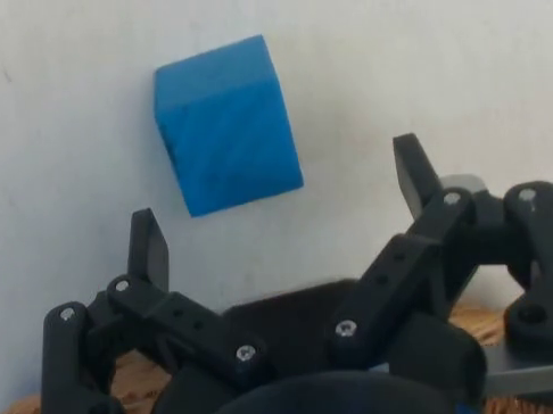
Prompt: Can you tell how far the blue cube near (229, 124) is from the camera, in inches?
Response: 10.3

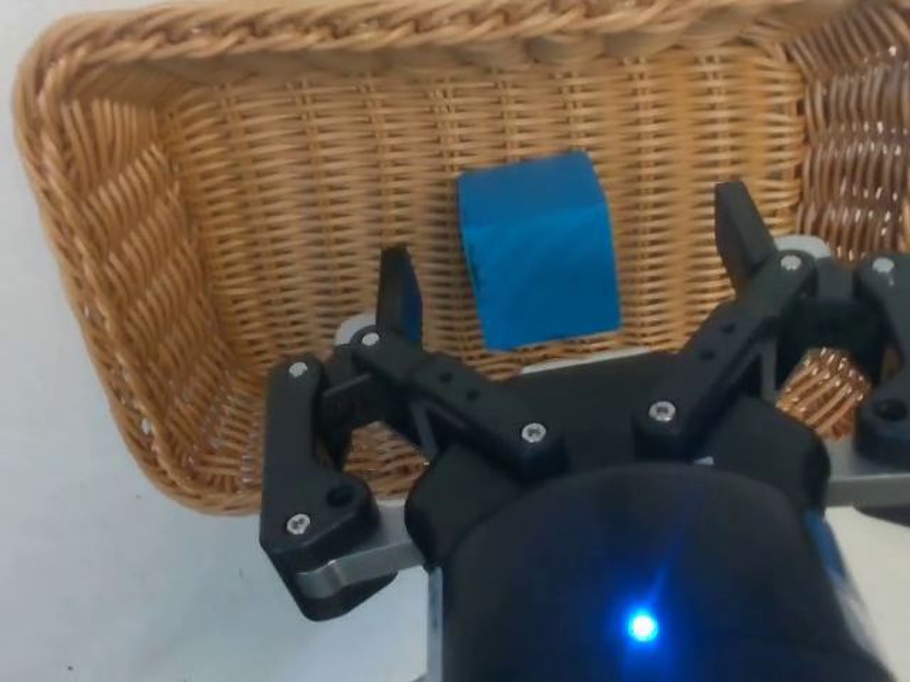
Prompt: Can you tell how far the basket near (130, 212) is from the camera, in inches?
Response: 12.1

